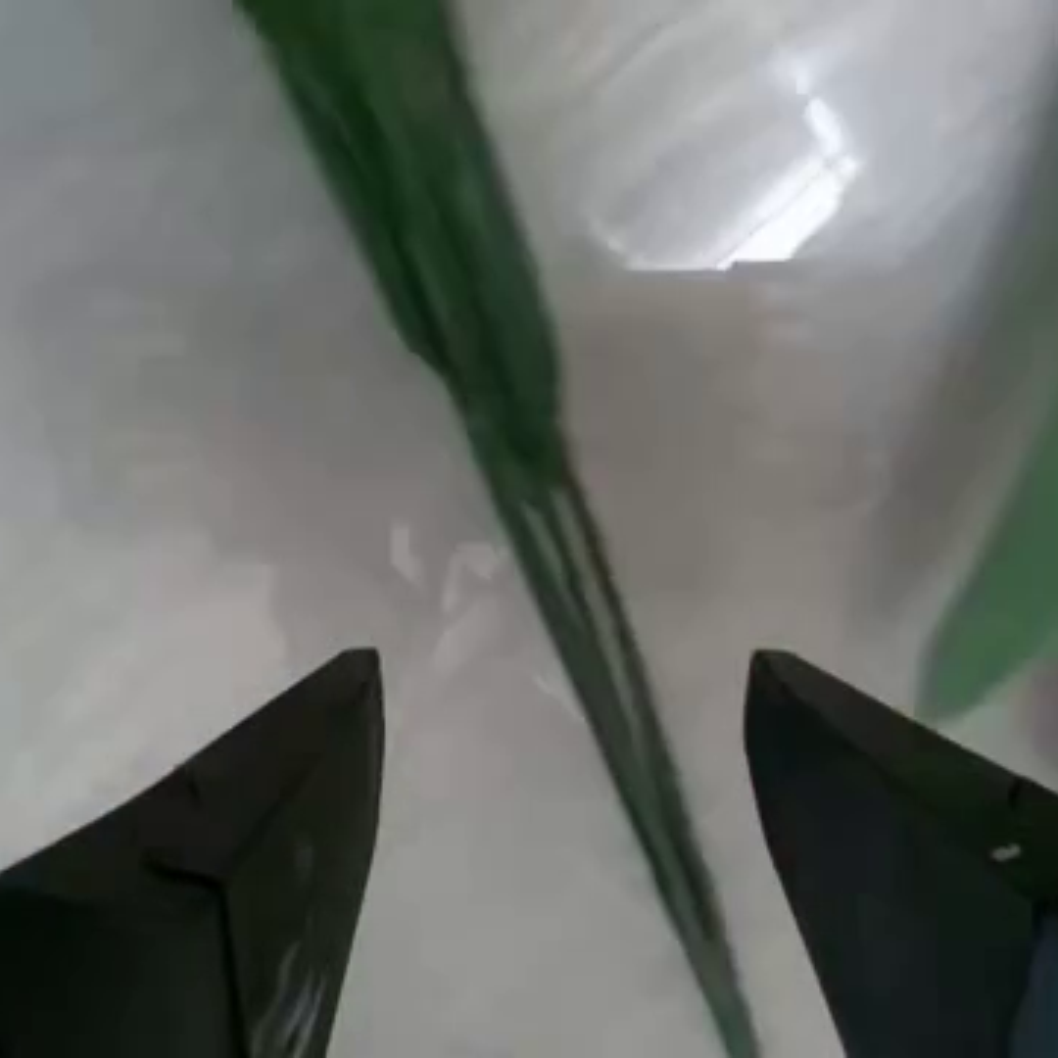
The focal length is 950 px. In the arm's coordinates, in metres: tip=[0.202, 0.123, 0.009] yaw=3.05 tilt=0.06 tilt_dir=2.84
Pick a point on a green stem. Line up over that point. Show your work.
Green stem: pixel (527, 504)
Going straight down, the gripper lands at: (557, 640)
Gap right in the image: about -0.005 m
Gap up in the image: about 0.019 m
Image right, in the arm's axes = (cos(yaw), sin(yaw)) = (cos(3.05), sin(3.05)) = (-0.996, 0.091)
Image up, in the arm's axes = (-sin(yaw), cos(yaw)) = (-0.091, -0.996)
Move = gap right * image right + gap up * image up = -0.005 * (-0.996, 0.091) + 0.019 * (-0.091, -0.996) = (0.003, -0.019) m
New position = tip + move = (0.202, 0.123) + (0.003, -0.019) = (0.205, 0.104) m
Distance to move = sqrt(0.003^2 + (-0.019)^2) = 0.019 m
Already lined up (within 0.02 m)? 0.019 < 0.02, so yes
